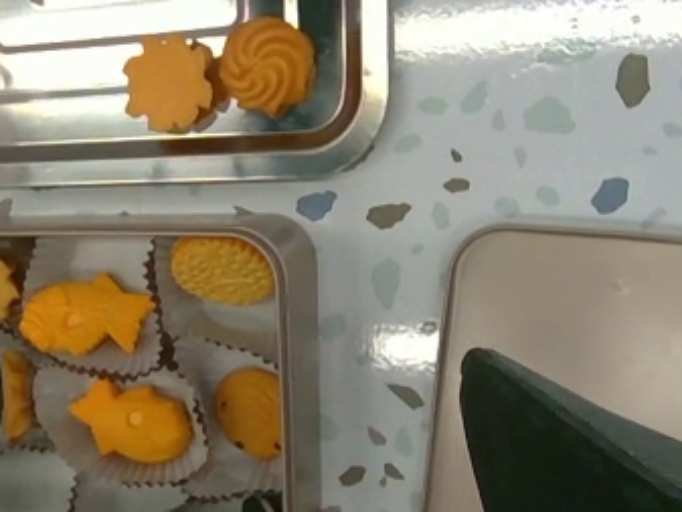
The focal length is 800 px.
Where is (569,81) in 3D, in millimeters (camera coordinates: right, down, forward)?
(90, -69, 334)

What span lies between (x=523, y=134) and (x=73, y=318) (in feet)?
0.704

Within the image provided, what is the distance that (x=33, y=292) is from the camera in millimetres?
366

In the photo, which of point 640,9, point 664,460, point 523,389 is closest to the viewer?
point 664,460

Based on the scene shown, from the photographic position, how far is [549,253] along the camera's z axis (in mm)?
342

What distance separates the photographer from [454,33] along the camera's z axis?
339mm

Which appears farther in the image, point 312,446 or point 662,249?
point 312,446

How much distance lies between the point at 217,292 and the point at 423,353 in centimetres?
9.5

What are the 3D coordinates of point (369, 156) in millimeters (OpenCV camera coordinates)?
(11, -43, 352)

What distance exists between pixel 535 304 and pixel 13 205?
0.833ft

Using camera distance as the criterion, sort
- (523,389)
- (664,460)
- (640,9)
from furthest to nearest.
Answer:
(640,9) > (523,389) > (664,460)

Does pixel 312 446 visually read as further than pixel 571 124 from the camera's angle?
Yes

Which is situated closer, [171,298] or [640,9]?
[640,9]

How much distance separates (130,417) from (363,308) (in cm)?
12.3

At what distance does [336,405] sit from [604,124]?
0.543 feet

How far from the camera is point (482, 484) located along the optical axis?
141 mm

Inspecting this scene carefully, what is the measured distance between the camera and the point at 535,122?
338 millimetres

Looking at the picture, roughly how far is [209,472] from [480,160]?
0.187 metres

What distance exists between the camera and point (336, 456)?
1.226ft

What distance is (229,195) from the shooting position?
0.366m

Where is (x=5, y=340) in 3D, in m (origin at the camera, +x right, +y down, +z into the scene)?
(-0.165, 0.042, 0.374)

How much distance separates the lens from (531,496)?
11.8 centimetres

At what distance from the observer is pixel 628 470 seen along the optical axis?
92 mm
